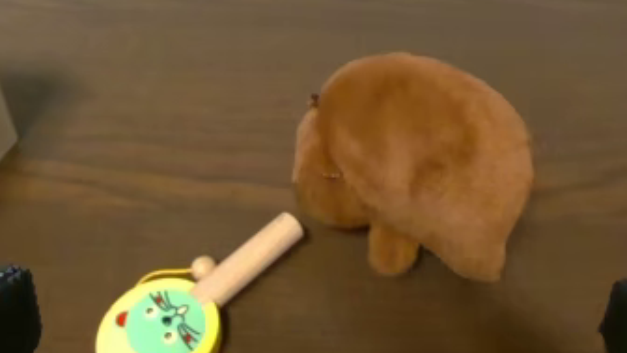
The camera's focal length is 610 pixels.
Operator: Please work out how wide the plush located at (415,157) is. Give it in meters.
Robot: 0.106 meters
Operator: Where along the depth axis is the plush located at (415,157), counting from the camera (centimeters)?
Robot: 24.5 centimeters
